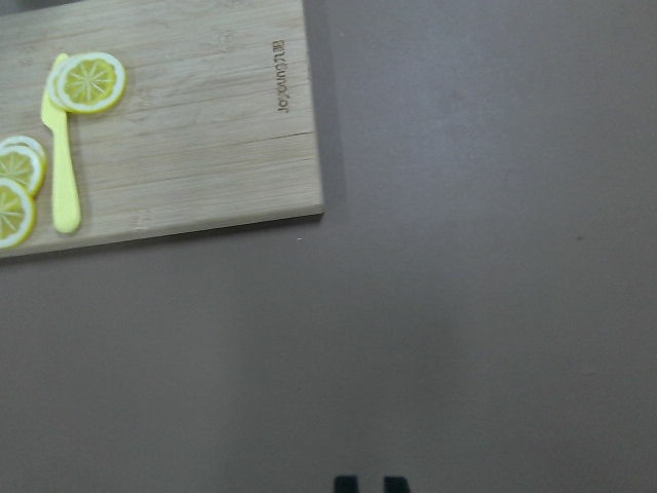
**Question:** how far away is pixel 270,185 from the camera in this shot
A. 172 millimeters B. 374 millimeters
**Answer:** B. 374 millimeters

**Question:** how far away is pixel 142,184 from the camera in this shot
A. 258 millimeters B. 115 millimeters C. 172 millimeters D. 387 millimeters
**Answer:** D. 387 millimeters

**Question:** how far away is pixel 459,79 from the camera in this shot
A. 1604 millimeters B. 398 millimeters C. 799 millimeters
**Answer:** B. 398 millimeters

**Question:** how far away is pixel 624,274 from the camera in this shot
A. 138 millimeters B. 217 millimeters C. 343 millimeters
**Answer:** C. 343 millimeters

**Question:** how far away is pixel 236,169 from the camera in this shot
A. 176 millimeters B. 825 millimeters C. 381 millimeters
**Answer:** C. 381 millimeters

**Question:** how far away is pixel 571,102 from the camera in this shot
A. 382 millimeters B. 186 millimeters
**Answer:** A. 382 millimeters

